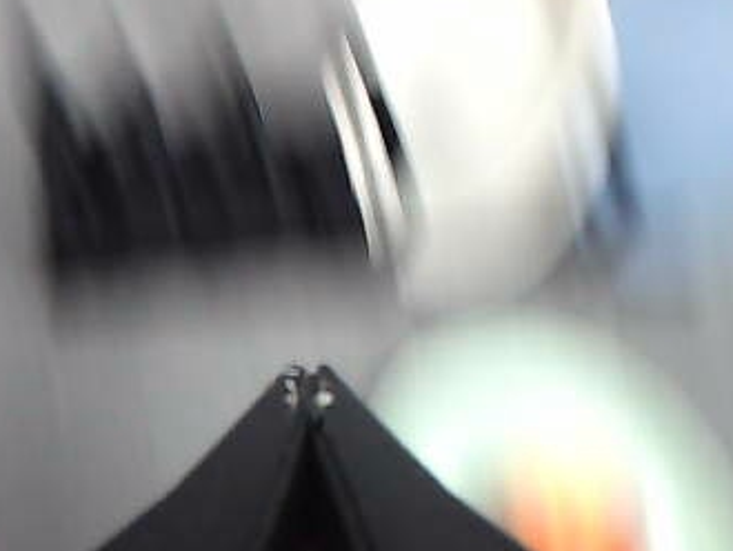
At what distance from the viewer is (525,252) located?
1.649 ft

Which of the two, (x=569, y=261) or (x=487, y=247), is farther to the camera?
(x=569, y=261)

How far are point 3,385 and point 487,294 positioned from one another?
0.276 metres

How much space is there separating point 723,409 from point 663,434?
0.048 metres

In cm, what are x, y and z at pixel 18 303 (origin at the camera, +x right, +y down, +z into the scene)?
(-17.8, 1.4, 51.2)

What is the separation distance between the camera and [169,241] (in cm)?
55.0

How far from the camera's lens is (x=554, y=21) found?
20.97 inches

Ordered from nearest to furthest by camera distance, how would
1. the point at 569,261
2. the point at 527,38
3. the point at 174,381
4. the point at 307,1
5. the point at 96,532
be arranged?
the point at 96,532
the point at 174,381
the point at 527,38
the point at 569,261
the point at 307,1

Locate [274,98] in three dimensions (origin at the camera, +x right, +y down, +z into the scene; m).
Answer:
(-0.061, -0.117, 0.661)

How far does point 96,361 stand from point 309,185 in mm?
170

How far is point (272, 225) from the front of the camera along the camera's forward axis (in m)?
0.578

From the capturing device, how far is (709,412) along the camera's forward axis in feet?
1.960

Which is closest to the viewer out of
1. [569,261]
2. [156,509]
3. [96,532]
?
[156,509]

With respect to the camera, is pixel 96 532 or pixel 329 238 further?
pixel 329 238

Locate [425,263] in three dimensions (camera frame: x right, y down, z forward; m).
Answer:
(0.032, -0.007, 0.556)

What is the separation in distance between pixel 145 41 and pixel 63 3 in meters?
0.062

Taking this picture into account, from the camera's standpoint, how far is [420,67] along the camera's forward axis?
60.0cm

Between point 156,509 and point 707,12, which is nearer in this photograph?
point 156,509

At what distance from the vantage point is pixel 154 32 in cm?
66.8

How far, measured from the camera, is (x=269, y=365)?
531 mm

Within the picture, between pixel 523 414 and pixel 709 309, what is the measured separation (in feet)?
0.559

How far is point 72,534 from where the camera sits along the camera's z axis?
17.81 inches

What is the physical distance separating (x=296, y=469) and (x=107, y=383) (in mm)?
414
